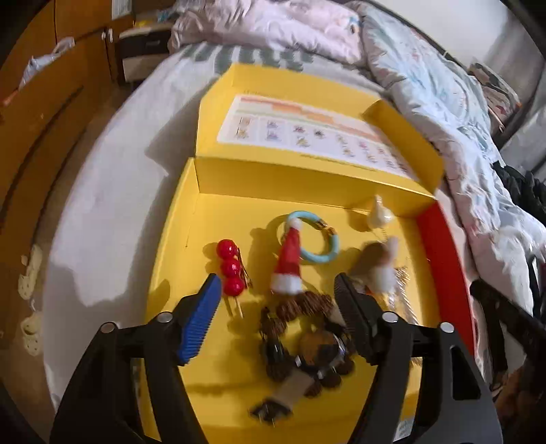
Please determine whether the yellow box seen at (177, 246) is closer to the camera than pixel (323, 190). Yes
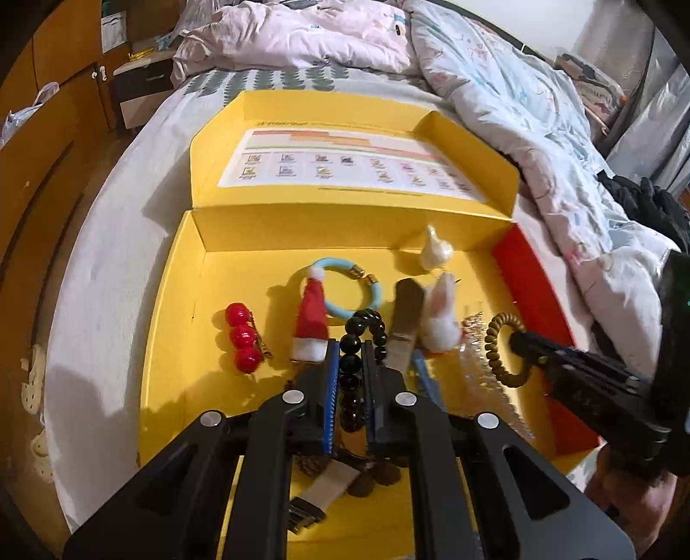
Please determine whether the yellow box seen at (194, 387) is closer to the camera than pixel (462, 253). Yes
